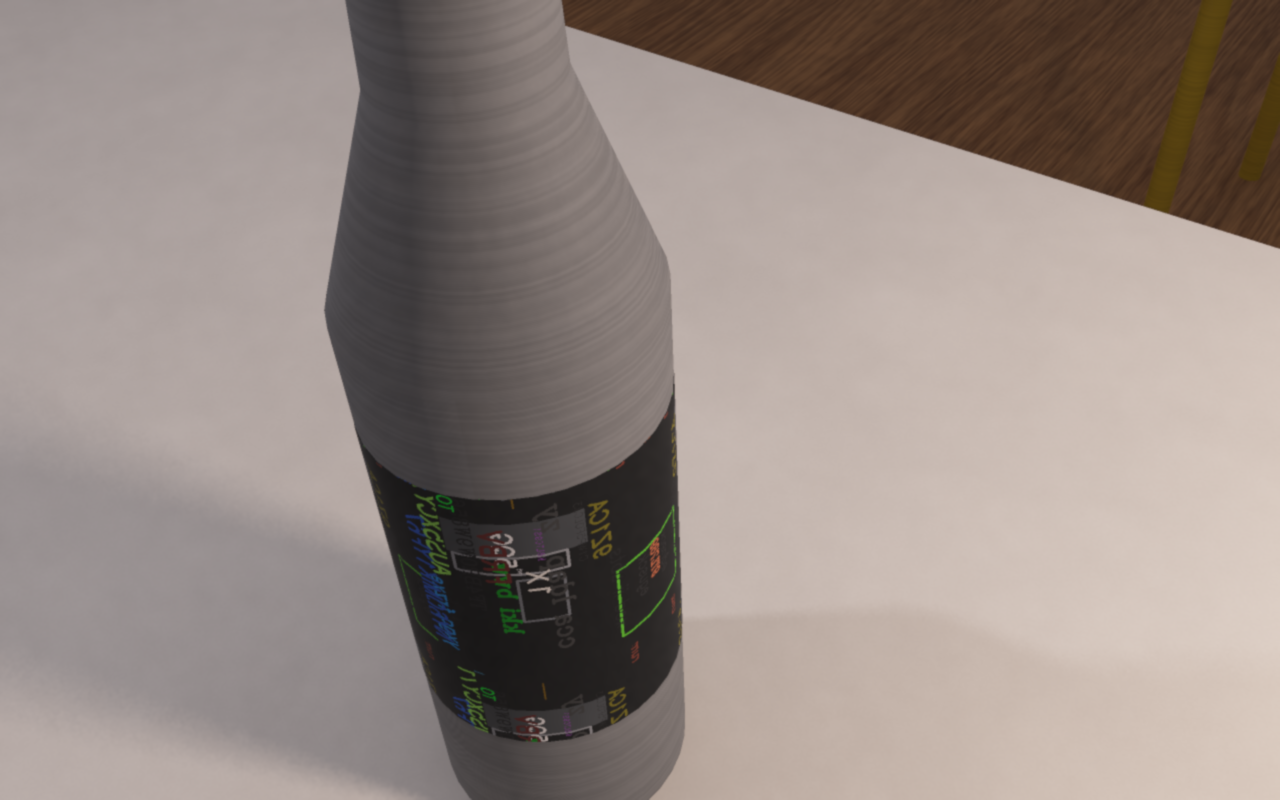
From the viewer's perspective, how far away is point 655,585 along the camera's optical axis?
23.8 centimetres

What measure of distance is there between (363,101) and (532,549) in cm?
8.1

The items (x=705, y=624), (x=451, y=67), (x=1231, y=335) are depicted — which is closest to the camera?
(x=451, y=67)

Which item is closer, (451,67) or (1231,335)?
(451,67)

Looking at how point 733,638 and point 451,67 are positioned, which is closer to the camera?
point 451,67

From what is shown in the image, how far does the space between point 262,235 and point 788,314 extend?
8.23 inches

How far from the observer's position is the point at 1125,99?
5.977ft

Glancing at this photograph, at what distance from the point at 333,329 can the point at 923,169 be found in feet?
1.112

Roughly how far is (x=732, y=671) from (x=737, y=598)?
0.078ft

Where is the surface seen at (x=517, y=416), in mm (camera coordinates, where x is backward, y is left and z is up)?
(-189, 19, -3)

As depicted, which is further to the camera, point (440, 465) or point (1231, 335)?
point (1231, 335)

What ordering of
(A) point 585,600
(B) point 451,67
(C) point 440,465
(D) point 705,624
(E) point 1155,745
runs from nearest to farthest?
1. (B) point 451,67
2. (C) point 440,465
3. (A) point 585,600
4. (E) point 1155,745
5. (D) point 705,624

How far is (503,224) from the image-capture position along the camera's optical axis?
0.176m

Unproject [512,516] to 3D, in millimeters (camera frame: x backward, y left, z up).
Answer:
(-204, 22, -20)

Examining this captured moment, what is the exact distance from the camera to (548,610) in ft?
0.730

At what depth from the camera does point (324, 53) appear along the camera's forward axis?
583 millimetres

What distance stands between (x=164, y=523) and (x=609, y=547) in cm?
19.6

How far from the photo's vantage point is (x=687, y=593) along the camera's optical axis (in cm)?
33.0

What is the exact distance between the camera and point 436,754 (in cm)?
29.6

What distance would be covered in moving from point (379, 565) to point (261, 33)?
36.7 cm

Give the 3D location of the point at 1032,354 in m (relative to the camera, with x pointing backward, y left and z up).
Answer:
(-0.397, -0.130, 0.015)

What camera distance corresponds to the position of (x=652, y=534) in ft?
0.747

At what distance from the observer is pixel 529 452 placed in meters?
0.195
